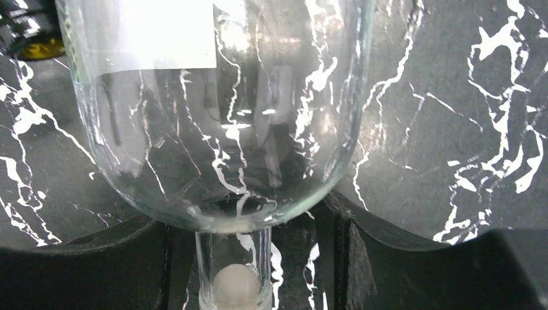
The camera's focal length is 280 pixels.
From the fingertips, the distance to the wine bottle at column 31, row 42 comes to 4.2 in.
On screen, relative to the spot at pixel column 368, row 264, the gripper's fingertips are higher.
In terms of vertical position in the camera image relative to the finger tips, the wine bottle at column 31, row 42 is further up.
